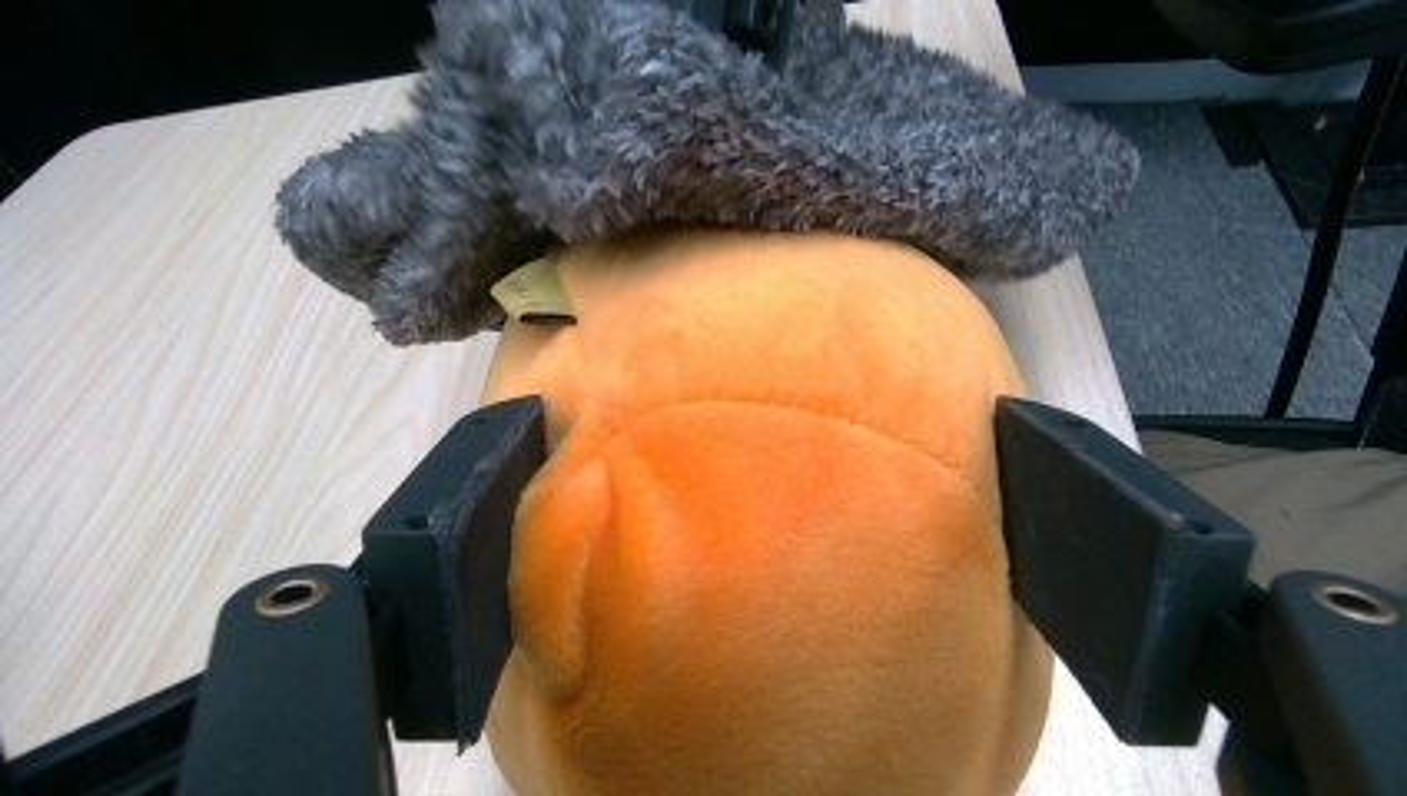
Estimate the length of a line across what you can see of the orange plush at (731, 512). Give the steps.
Real size ≈ 5.8 cm
Edges: (519, 512), (1000, 512)
Size in the image = 1000 - 519 = 481 px
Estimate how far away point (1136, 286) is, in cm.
106.0
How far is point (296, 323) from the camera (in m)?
0.308
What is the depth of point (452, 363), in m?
0.274
